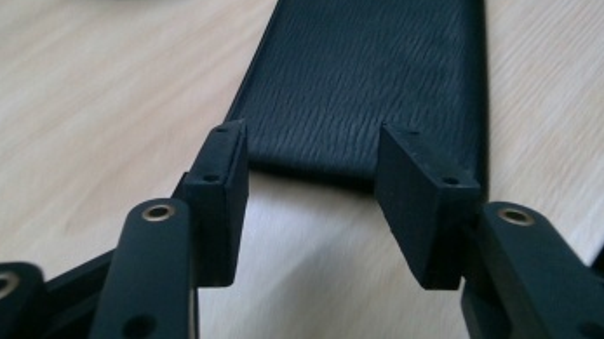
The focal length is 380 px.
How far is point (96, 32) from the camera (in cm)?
22.4
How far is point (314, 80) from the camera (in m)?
0.153
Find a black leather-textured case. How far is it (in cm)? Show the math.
Position in the image: (369, 56)
Edges: (256, 53), (484, 53)
Size in pixels = 484 − 256 = 228 px
Physical size ≈ 9.5 cm
Depth = focal length × physical size ÷ size in pixels = 380 × 9.5 ÷ 228 = 15.8 cm
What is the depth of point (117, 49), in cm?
21.1
